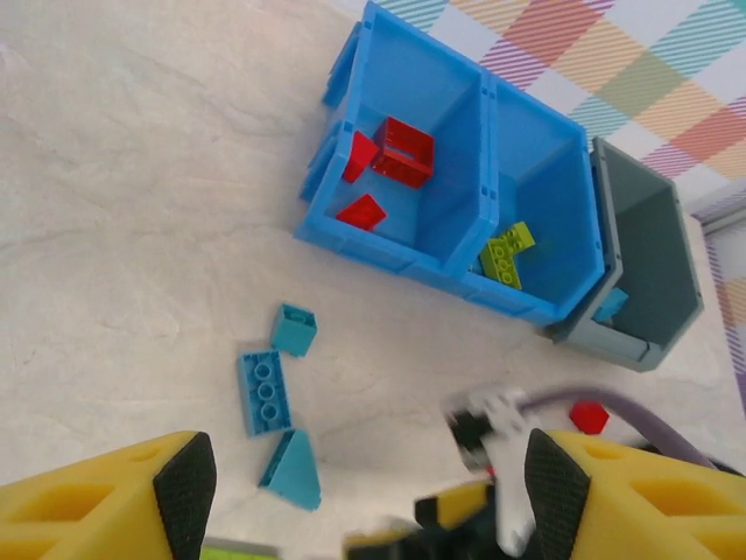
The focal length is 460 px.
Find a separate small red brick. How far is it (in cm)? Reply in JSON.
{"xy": [589, 417], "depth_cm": 51.1}
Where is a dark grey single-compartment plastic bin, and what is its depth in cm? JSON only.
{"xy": [660, 268], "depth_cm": 58.1}
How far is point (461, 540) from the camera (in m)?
0.22
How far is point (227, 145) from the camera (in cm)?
44.8
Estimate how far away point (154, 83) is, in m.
0.43
